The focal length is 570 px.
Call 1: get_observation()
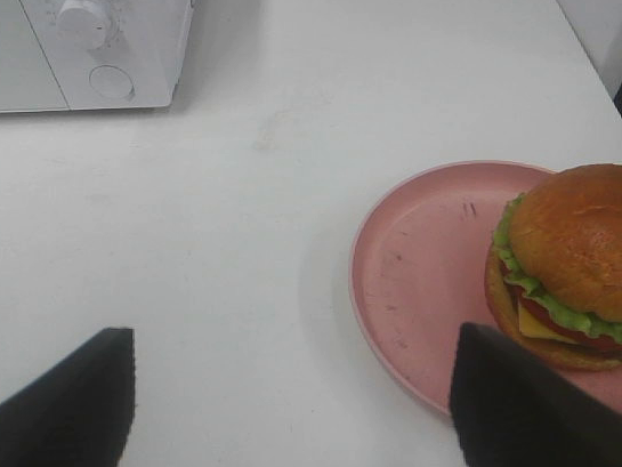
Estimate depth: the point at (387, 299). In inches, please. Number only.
15.5
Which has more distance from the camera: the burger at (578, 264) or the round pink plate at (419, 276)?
round pink plate
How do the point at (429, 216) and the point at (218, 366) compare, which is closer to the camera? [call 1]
point at (218, 366)
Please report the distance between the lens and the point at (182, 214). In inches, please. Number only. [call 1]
17.6
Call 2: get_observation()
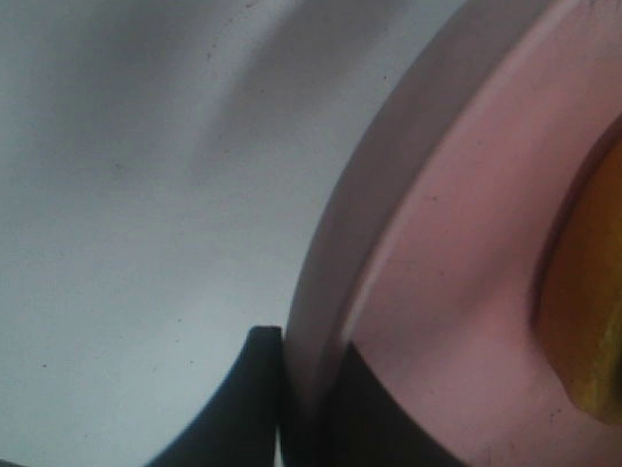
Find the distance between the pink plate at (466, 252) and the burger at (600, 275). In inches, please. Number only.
1.5
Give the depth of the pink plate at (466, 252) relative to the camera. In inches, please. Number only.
5.4
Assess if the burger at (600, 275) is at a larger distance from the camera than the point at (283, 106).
no
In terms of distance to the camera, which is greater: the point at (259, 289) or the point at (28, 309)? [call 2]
point at (259, 289)
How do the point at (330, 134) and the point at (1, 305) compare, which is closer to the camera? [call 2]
point at (1, 305)
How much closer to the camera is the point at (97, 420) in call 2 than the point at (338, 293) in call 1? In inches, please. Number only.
7.7
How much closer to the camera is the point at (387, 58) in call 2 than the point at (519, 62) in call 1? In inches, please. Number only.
13.9
